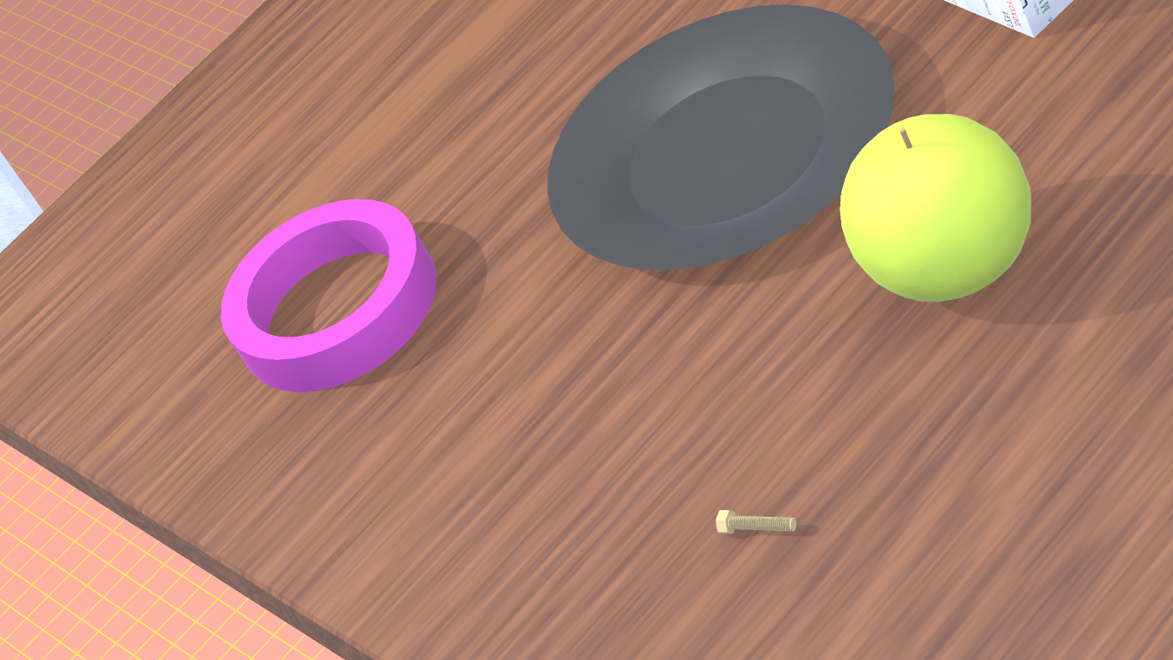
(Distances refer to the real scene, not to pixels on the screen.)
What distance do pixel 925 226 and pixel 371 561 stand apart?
11.43 inches

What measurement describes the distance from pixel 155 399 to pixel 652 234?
0.265 metres

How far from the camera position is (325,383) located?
141.1 cm

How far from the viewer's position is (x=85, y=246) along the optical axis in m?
1.565

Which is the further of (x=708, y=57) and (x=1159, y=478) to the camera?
(x=708, y=57)

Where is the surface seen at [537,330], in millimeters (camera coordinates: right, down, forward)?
(-23, 0, 1385)

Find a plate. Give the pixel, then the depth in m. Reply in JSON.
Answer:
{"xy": [719, 136], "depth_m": 1.422}

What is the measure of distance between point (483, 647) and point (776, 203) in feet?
0.845

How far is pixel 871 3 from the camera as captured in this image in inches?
57.19

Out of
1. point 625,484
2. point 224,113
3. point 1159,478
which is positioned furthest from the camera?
point 224,113

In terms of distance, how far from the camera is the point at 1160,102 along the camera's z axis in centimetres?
132.9

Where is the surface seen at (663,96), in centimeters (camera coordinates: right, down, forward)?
(3.8, -11.4, 145.4)

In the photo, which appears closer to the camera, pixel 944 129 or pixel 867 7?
pixel 944 129

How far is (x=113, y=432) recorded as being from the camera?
1.453 metres

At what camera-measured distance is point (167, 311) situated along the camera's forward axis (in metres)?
1.501

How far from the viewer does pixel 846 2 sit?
1461 mm

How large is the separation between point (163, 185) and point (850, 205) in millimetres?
457

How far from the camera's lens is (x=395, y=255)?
1.423 meters
